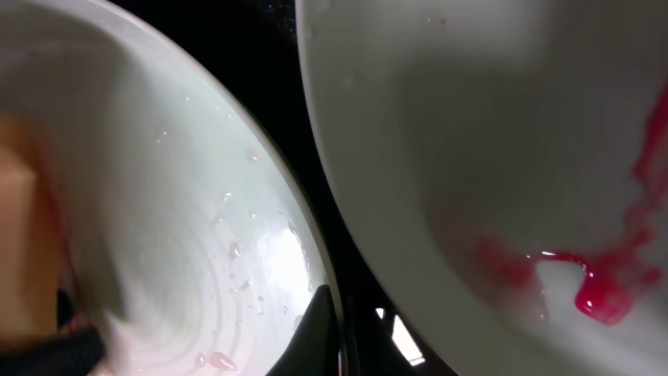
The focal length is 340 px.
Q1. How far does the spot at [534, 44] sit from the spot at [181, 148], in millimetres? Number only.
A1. 98

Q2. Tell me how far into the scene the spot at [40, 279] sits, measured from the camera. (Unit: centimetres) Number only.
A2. 12.5

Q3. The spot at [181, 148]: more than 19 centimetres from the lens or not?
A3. No

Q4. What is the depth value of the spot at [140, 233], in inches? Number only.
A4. 4.7

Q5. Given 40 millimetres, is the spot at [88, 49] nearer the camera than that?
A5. No

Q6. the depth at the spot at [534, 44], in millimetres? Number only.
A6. 72

